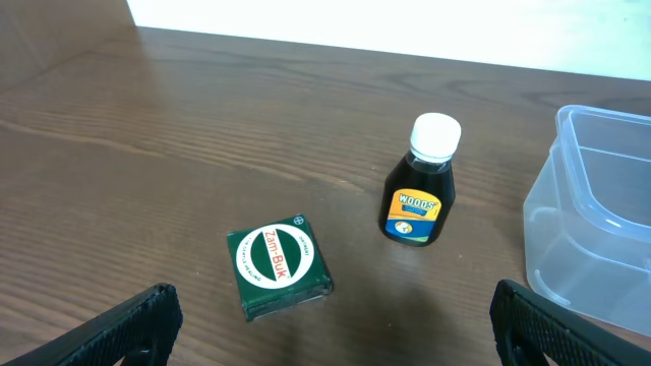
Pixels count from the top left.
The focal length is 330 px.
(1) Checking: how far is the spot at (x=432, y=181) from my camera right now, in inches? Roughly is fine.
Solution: Around 9 in.
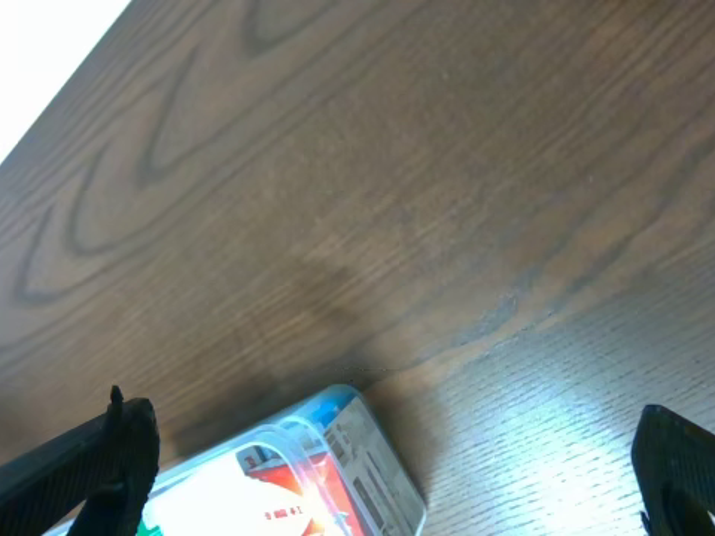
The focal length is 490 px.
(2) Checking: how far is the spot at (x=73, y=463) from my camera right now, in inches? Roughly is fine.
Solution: Around 3 in.
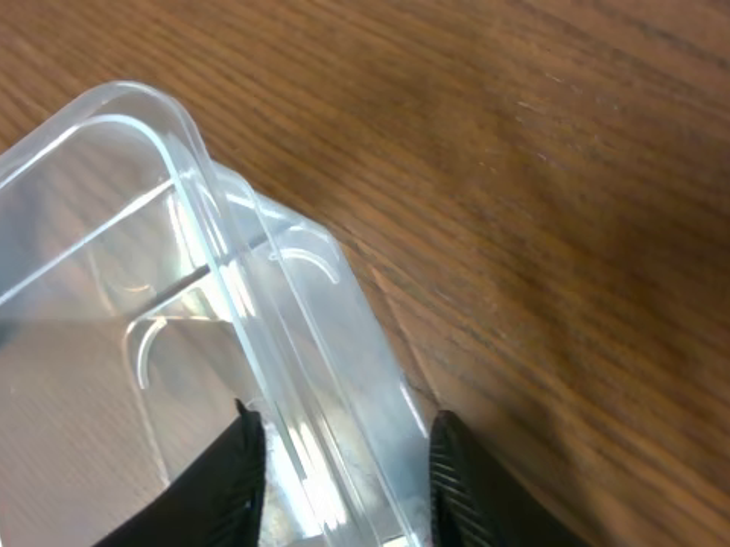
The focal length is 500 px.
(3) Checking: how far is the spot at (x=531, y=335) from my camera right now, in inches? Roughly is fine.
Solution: Around 6 in.
